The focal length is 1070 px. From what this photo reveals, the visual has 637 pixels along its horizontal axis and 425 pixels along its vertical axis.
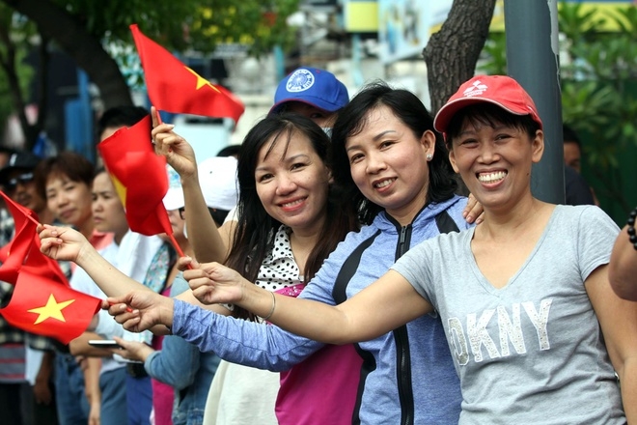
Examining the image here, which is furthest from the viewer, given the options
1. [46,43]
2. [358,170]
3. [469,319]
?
[46,43]

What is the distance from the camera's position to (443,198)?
3473 millimetres

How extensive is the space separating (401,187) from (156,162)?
0.91 m

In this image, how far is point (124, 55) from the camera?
9.65m

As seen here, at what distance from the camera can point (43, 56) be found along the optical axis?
13.0 meters

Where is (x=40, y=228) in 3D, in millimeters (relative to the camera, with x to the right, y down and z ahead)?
(-924, 53, 3549)

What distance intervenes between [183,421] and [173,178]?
3.74 ft

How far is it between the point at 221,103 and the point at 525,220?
1.74m

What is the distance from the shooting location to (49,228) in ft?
11.5

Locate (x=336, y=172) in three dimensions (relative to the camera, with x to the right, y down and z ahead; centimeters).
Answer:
(6, -14, 372)

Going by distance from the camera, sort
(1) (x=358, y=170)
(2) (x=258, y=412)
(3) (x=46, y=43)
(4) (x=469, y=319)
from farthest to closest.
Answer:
(3) (x=46, y=43)
(2) (x=258, y=412)
(1) (x=358, y=170)
(4) (x=469, y=319)

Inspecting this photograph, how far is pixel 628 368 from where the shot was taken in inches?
106

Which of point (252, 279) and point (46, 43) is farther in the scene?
point (46, 43)

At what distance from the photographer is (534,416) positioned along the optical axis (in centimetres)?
274

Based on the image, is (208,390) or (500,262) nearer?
(500,262)

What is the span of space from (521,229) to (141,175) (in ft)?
4.59

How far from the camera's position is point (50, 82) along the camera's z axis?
30.2 metres

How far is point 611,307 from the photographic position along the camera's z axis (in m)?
2.71

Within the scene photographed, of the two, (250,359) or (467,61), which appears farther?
(467,61)

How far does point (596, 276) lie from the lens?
9.00 ft

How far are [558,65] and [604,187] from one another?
4743mm

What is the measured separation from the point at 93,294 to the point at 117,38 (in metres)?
3.43

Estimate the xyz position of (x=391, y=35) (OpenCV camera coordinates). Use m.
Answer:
(1.11, -2.69, 16.27)
